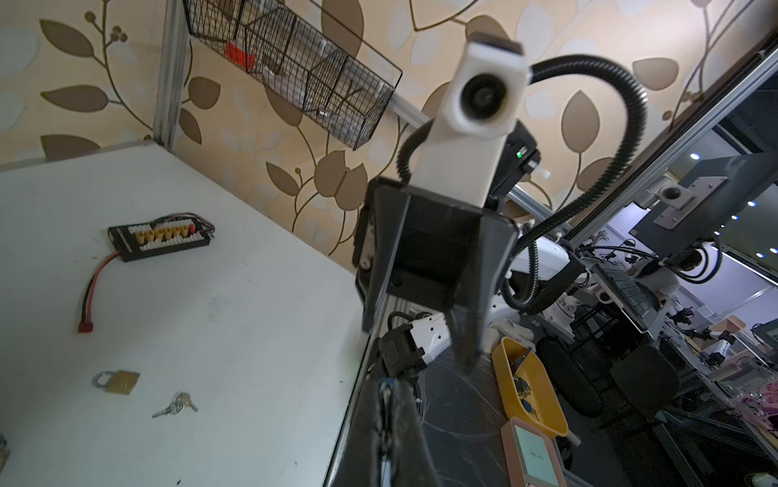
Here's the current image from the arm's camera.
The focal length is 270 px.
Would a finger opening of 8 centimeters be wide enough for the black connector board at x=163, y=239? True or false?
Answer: True
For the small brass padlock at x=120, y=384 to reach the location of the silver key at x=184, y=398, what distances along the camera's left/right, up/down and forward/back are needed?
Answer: Right: 6.2 centimeters / down: 3.3 centimeters / forward: 3.1 centimeters
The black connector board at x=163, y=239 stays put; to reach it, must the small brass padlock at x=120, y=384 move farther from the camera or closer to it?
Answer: Farther
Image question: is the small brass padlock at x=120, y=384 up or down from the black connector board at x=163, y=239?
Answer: Down
